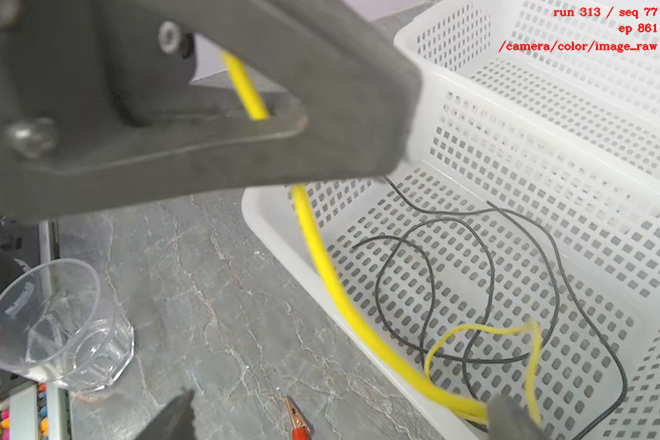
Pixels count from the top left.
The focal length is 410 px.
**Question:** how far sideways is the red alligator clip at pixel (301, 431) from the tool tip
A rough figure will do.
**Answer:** Left: 0.03m.

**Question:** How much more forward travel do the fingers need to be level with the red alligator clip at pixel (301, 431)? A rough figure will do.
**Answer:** 0.15m.

